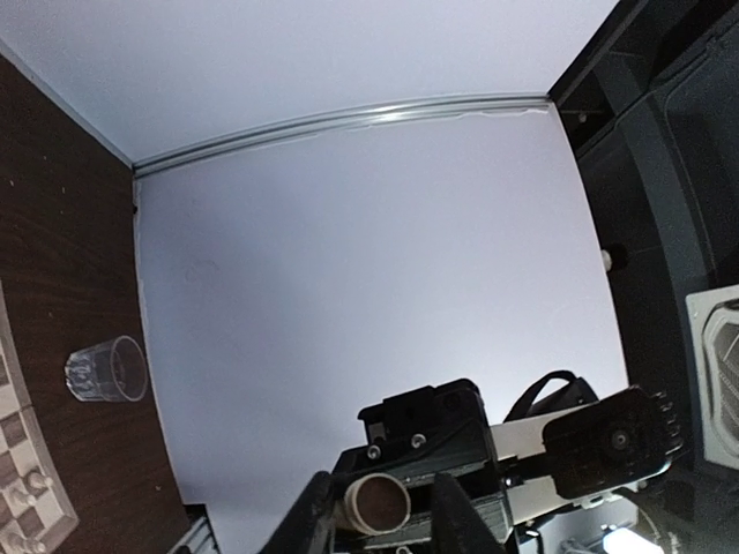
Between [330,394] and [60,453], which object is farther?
[330,394]

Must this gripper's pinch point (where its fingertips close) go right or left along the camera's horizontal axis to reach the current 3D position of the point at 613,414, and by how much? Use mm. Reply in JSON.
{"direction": "right", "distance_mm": 91}

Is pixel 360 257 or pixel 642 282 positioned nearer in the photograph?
pixel 360 257

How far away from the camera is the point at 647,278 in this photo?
6.675 feet

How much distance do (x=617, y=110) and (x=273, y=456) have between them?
2.361 meters

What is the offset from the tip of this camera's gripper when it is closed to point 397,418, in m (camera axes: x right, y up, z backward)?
(0.008, -0.012, -0.094)

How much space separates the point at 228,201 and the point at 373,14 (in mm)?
448

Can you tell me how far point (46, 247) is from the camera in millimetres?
377

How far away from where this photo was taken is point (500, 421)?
28.12 inches

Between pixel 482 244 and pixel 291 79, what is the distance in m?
0.478

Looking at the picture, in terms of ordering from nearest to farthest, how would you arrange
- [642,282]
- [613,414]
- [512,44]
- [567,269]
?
[613,414]
[512,44]
[567,269]
[642,282]

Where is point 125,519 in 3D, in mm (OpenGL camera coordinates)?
(-358, -325, -398)

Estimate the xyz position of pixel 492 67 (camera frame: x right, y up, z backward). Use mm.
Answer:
(226, 442, -674)

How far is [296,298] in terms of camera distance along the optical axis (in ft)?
2.340

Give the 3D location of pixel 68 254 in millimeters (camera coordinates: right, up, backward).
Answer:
(-438, 47, -426)

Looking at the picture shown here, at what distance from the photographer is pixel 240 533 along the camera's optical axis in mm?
643

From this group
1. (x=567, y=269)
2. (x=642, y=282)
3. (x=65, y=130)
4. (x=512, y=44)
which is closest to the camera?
(x=65, y=130)

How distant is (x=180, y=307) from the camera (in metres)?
0.693

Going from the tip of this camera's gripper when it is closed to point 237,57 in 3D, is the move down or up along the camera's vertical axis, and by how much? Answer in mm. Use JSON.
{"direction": "up", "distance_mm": 410}

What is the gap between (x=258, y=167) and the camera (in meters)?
0.740

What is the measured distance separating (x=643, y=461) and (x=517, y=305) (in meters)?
0.658

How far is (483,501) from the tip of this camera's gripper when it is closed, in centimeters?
6.8

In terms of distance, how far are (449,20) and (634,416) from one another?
24.70 inches

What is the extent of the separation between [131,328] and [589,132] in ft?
8.966

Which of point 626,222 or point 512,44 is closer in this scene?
point 512,44

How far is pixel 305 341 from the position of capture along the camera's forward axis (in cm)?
70.5

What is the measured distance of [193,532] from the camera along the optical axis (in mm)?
564
